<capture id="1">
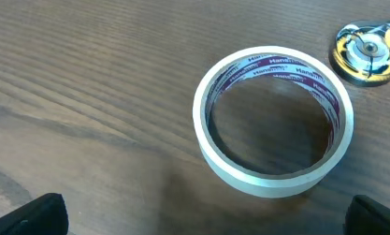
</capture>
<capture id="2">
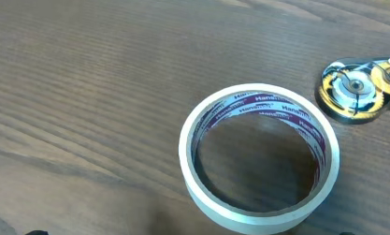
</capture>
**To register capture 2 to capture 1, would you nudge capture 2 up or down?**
Up

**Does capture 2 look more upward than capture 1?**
Yes

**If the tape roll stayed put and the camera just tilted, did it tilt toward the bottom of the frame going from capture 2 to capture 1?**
Yes

